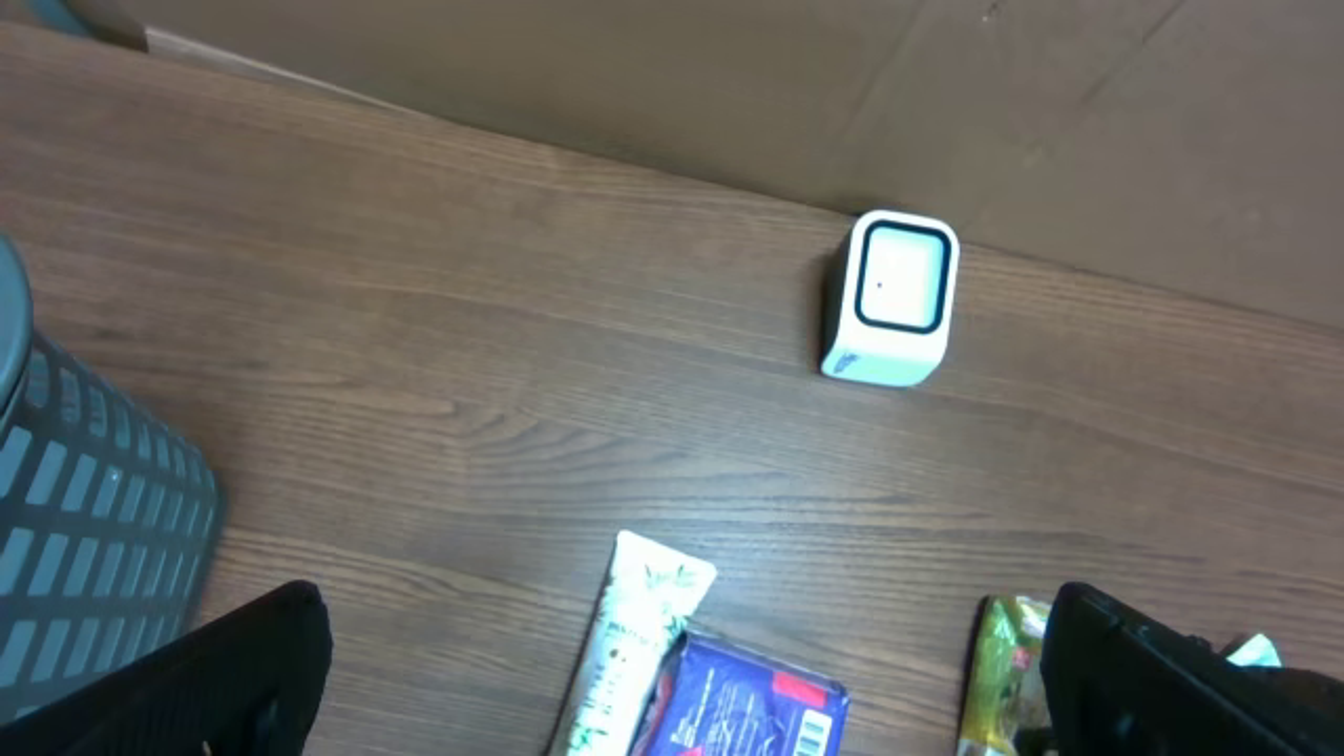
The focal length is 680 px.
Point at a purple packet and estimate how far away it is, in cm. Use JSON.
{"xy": [740, 704], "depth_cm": 43.7}
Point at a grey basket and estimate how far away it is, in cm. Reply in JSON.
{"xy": [110, 492], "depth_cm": 33.3}
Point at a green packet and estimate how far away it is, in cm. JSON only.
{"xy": [1004, 715], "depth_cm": 49.4}
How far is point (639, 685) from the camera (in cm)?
44.8
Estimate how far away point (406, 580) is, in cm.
48.8
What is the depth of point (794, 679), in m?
0.450
